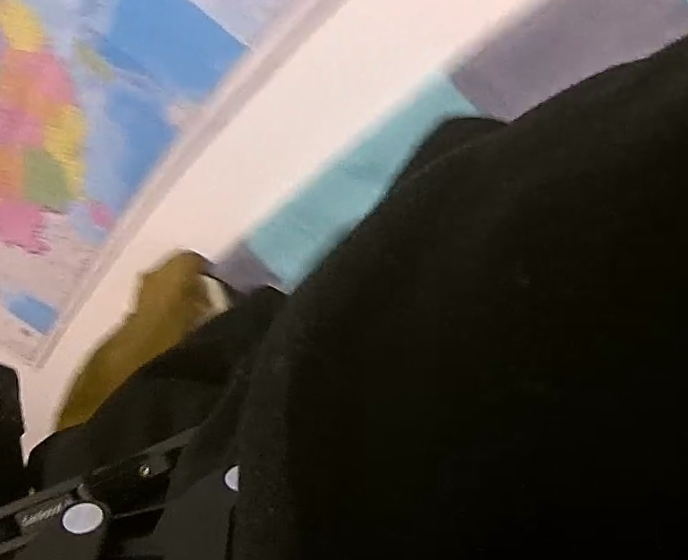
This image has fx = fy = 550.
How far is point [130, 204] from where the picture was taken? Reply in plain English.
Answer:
Along the camera's viewing axis, point [130, 204] is 55.3 cm out.
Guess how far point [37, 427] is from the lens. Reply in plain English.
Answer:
As far as I can tell, point [37, 427] is 115.5 cm from the camera.
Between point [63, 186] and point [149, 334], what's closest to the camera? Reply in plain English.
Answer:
Comparing how far point [63, 186] and point [149, 334] are from the camera, the nearer is point [149, 334].
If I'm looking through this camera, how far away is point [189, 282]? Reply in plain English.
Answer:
The camera depth at point [189, 282] is 54.0 cm.
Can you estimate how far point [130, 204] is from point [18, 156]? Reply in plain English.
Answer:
Straight-line distance, point [18, 156] to point [130, 204]: 15.1 cm.
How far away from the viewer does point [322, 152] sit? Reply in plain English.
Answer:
Point [322, 152] is at a depth of 46.7 cm.
